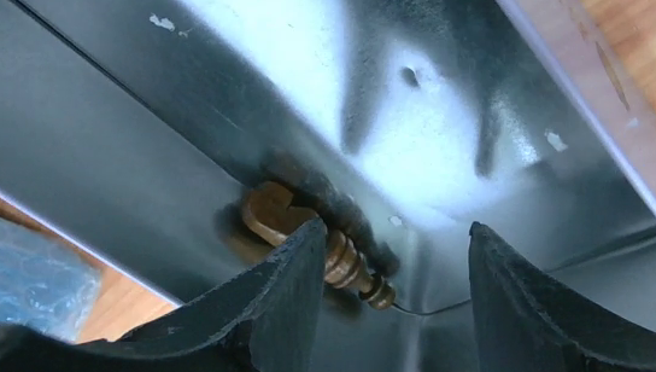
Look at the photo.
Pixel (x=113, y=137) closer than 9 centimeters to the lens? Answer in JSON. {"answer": false}
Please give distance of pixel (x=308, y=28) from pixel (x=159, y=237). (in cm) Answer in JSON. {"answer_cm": 6.9}
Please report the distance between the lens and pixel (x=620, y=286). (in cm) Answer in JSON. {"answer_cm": 15.2}
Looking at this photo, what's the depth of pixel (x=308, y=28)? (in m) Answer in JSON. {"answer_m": 0.133}
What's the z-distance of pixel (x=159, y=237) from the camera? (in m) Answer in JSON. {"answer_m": 0.149}
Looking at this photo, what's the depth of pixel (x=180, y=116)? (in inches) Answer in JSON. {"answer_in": 6.5}
